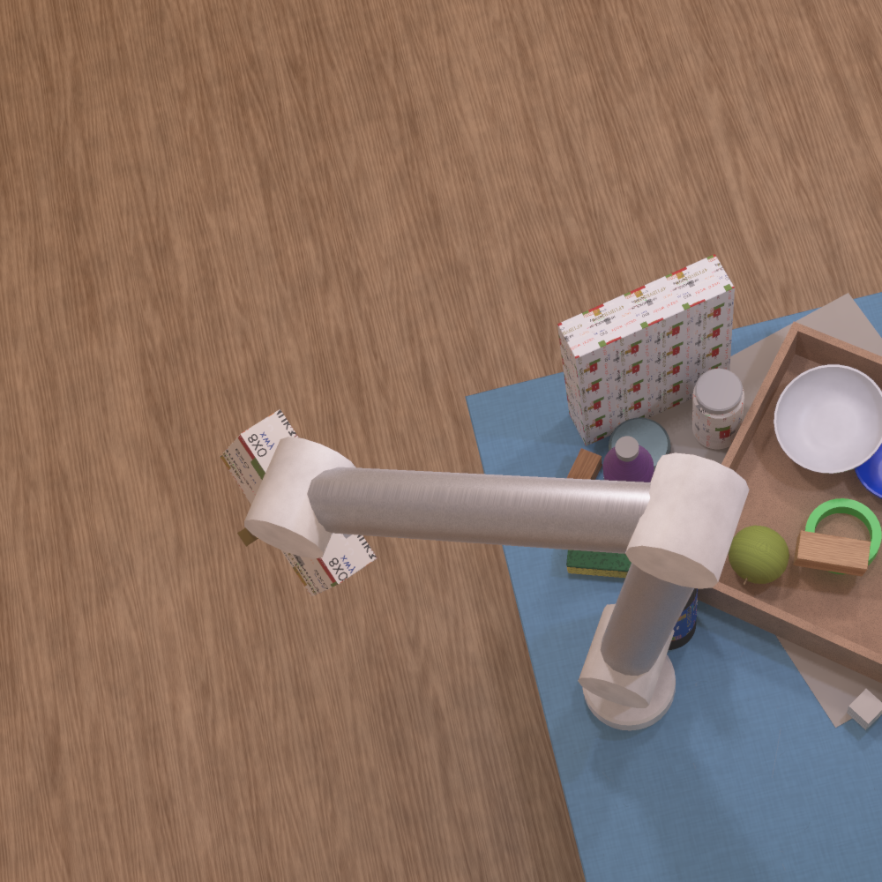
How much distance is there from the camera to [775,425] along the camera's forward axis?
2.444m

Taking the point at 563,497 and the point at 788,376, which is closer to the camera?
the point at 563,497

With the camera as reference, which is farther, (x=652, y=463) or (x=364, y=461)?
(x=364, y=461)

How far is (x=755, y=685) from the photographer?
2.374 m

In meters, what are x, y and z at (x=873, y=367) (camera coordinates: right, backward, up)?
(0.591, -2.470, 0.101)

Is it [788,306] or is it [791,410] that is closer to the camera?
[791,410]

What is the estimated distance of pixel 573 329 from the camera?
7.538 feet

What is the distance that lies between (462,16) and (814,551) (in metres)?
1.738

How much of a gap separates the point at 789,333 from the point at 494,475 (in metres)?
0.786

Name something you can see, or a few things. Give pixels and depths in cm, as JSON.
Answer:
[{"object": "box", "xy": [646, 347], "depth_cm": 234.1}, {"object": "bowl", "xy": [830, 419], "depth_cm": 246.2}]

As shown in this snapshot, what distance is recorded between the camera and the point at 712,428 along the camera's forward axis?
244.3 cm

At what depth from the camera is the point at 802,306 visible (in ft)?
10.968

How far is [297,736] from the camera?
3.131m

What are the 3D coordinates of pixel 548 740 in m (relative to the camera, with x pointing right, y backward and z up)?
(0.182, -3.076, -0.510)

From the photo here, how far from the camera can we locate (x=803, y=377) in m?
2.456

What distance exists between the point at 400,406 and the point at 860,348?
3.629ft

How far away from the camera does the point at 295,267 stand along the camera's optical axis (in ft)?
11.501

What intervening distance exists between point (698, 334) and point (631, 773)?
57.9 cm
